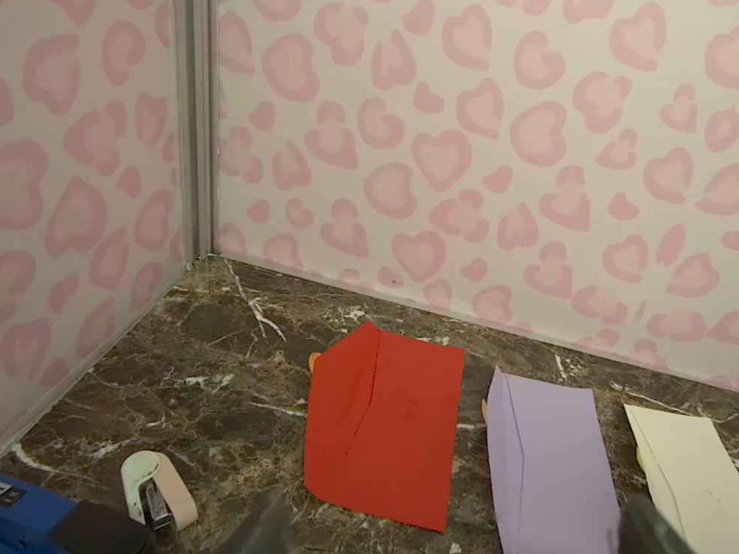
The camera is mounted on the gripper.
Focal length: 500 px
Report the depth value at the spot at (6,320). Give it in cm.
Roughly 49.2 centimeters from the viewpoint.

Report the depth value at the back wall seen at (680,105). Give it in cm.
Roughly 49.2 centimeters from the viewpoint.

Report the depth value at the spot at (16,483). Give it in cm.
Roughly 39.8 centimeters from the viewpoint.

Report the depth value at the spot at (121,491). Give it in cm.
Roughly 44.2 centimeters from the viewpoint.

